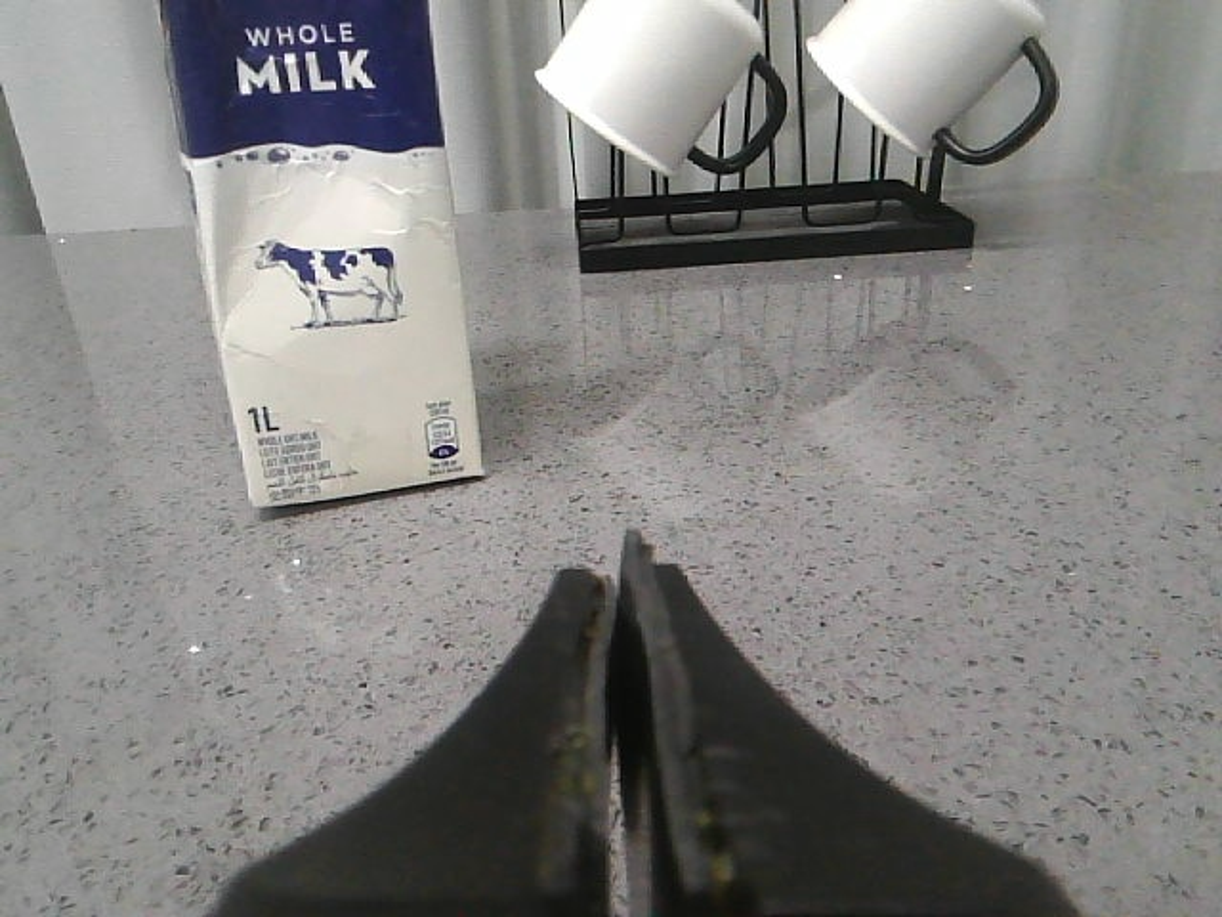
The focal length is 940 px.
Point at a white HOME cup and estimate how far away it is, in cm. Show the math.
Location: (913, 62)
Opposite edges: (831, 82), (1056, 82)
Apparent size = 1056 - 831 = 225 px
True size ≈ 11.0 cm
Depth = focal length · true size / apparent size = 940 · 11.0 / 225 = 46.0 cm
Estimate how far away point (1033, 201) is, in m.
0.641
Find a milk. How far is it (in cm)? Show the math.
Location: (316, 163)
Opposite edges: (202, 255), (451, 223)
Apparent size = √((451 - 202)² + (255 - 223)²) = 251 px
True size ≈ 7.0 cm
Depth = focal length · true size / apparent size = 940 · 7.0 / 251 = 26.2 cm
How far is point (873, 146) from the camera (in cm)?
65.7
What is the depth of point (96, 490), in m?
0.332
